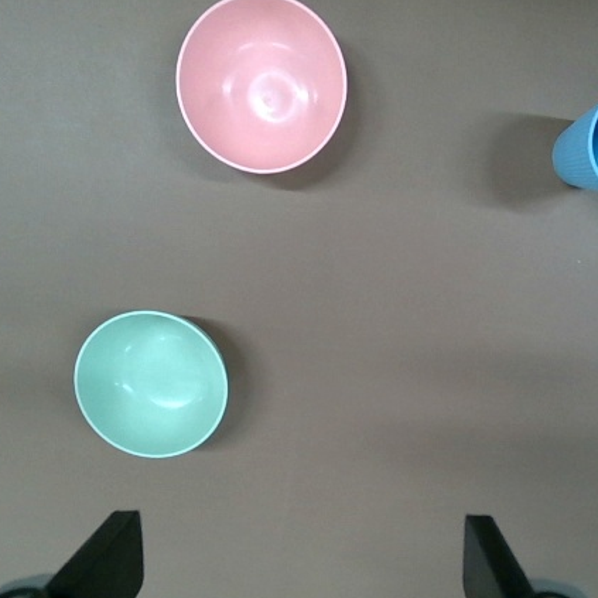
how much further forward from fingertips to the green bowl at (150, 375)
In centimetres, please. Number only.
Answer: 36.4
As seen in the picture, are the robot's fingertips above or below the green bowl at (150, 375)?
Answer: below
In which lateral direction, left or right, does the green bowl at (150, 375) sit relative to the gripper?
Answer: left
